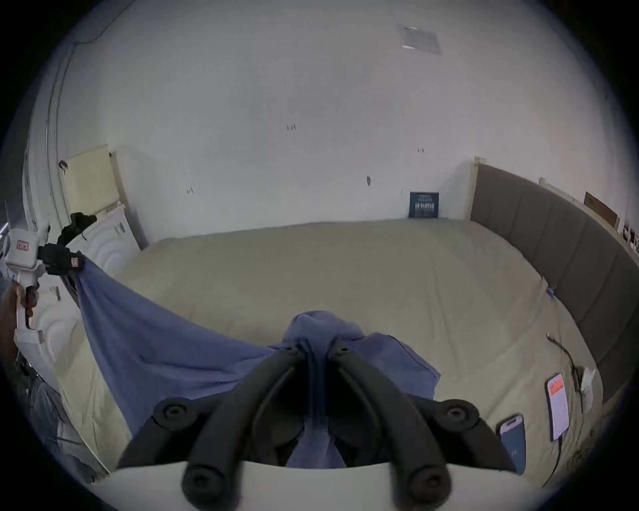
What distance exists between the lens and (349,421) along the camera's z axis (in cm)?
6.0

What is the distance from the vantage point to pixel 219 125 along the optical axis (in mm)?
702

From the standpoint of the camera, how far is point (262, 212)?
0.949 metres

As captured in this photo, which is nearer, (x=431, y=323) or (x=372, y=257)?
(x=431, y=323)

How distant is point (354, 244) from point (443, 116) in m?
0.800

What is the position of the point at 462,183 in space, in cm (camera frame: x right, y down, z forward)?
(77.8, -39.8, 79.1)

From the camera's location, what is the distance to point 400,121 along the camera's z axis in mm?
677

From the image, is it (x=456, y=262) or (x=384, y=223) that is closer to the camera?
(x=456, y=262)

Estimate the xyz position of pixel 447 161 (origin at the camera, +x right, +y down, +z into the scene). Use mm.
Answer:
(655, -484, 750)

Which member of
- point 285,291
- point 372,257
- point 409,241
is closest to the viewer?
point 285,291

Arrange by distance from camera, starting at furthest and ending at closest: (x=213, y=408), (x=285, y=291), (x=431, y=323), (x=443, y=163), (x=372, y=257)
(x=443, y=163), (x=372, y=257), (x=285, y=291), (x=431, y=323), (x=213, y=408)

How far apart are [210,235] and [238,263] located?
1.525 feet

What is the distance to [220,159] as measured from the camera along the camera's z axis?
80.0 centimetres

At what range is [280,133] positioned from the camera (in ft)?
2.423

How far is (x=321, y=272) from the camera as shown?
0.567 meters

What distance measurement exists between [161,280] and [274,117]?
2.841ft

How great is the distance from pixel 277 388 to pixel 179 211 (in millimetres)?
1283

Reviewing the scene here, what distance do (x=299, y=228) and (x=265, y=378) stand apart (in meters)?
0.832

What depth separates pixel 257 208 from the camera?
0.935 m

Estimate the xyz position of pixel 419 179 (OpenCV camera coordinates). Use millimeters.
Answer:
(503, -384, 819)

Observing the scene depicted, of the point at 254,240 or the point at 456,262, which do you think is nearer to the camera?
the point at 456,262

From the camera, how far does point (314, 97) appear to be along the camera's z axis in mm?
645

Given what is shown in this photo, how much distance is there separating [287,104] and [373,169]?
50.8 centimetres
